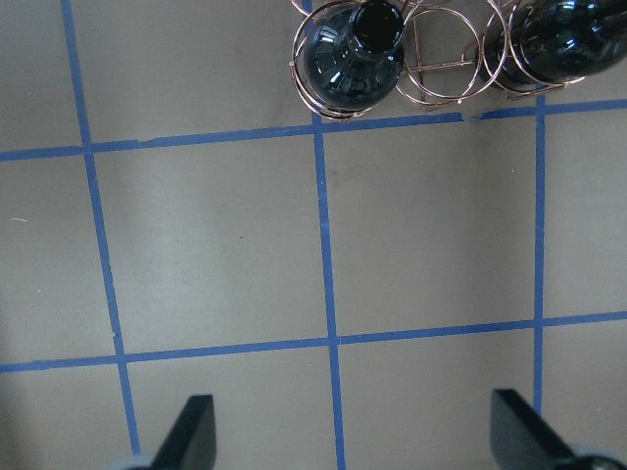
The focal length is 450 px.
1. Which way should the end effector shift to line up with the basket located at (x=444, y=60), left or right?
Right
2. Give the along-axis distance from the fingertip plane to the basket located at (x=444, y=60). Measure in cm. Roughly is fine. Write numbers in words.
Thirty-three centimetres
